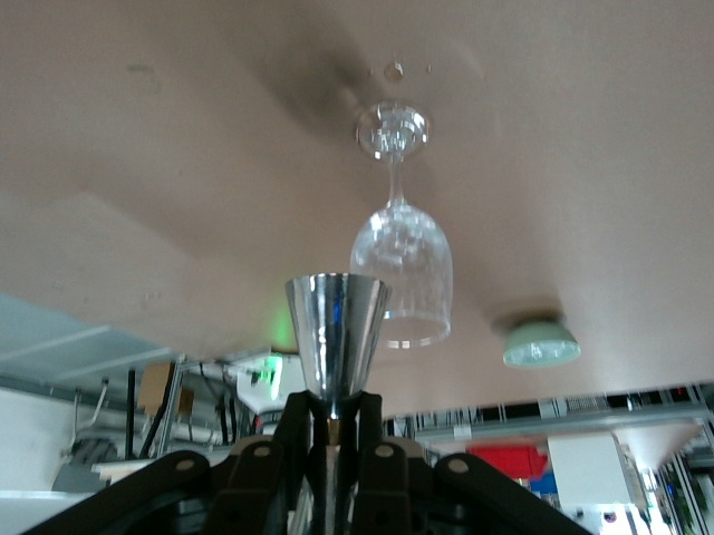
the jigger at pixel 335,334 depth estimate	14.5 cm
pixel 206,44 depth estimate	32.0 cm
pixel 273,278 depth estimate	63.4 cm
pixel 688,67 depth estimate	34.3 cm
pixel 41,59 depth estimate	32.9 cm
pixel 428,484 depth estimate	11.1 cm
